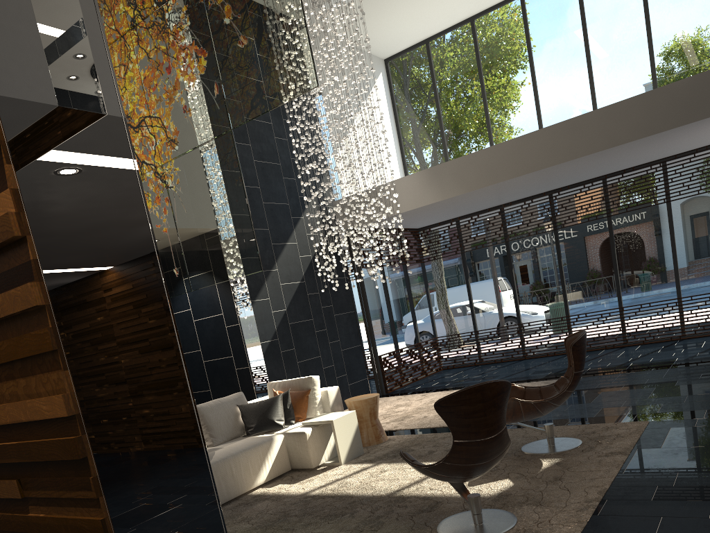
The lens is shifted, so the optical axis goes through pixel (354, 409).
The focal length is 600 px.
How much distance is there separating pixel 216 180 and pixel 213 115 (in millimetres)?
249

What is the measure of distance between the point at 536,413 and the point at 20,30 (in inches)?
168

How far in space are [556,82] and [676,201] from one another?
9.00 ft

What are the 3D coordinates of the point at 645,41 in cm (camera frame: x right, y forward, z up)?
(434, 892, 549)

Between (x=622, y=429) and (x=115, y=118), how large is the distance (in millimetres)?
4746

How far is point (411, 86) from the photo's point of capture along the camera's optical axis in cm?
1104

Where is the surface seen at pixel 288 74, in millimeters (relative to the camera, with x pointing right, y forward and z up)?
(-247, 2206, 1237)

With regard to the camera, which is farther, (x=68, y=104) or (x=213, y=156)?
(x=213, y=156)

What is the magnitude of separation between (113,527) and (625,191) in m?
10.2

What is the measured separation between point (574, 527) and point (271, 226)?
6.35m

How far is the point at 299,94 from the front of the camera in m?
2.20

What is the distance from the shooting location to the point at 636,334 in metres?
9.88

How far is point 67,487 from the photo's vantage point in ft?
4.45

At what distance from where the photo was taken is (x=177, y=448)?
4.85 feet

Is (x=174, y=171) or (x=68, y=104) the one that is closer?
(x=68, y=104)

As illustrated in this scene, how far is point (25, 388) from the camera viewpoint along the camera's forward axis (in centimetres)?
135

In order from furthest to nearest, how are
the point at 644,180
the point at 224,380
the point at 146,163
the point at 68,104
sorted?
1. the point at 644,180
2. the point at 224,380
3. the point at 146,163
4. the point at 68,104

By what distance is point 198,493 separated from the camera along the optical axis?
1521mm

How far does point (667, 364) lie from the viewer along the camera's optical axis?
7.71 m

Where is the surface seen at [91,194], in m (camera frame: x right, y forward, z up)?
(-0.59, 1.34, 0.48)

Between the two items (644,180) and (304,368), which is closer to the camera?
(304,368)

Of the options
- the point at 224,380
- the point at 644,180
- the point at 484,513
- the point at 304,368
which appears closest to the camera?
the point at 484,513

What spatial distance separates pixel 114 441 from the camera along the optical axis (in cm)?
134
